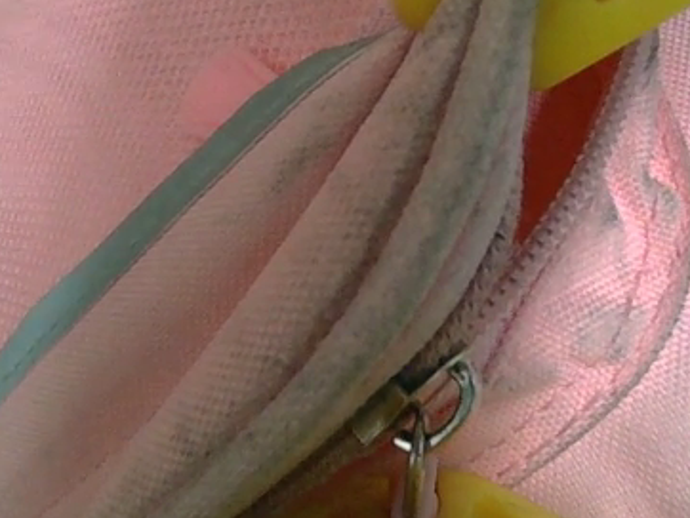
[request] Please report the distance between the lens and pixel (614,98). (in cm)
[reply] 8.5 centimeters
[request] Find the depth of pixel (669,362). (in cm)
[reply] 8.6 centimeters
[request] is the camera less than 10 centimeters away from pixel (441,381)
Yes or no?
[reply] yes
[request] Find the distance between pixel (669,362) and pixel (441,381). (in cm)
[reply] 3.1 centimeters
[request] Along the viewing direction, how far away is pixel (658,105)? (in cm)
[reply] 8.8 centimeters
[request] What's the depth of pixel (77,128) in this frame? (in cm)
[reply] 13.3 centimeters
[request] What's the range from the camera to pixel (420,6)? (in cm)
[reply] 6.7 centimeters
